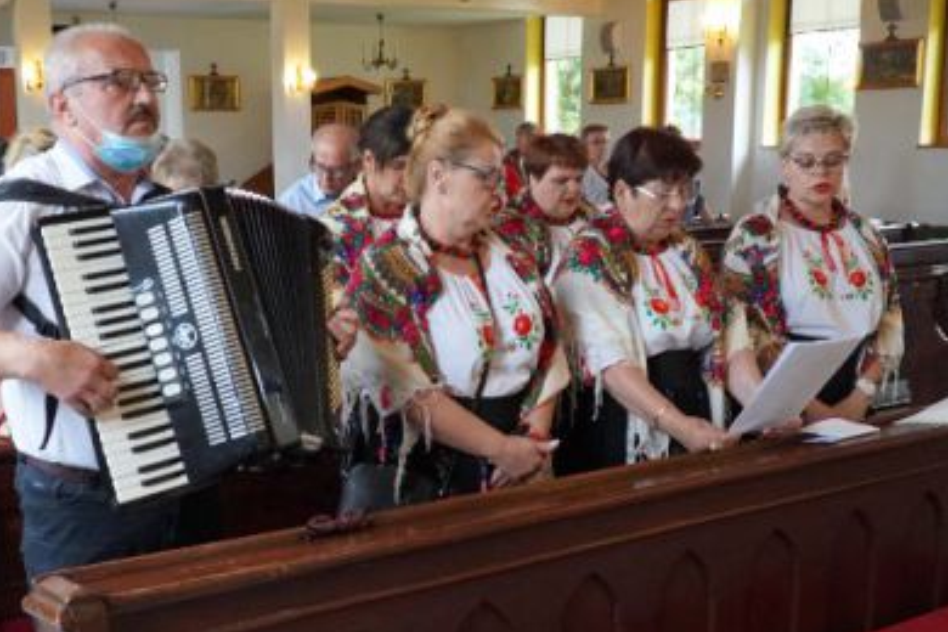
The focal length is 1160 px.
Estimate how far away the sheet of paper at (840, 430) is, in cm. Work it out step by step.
Opposite edges: (802, 434), (878, 428)
Actual span ≈ 14.3 cm
Span in the image = sqrt((878 - 802)^2 + (434 - 428)^2) = 76 px
Distance = focal length * actual span / span in the image = 1160 * 14.3 / 76 = 218.3 cm
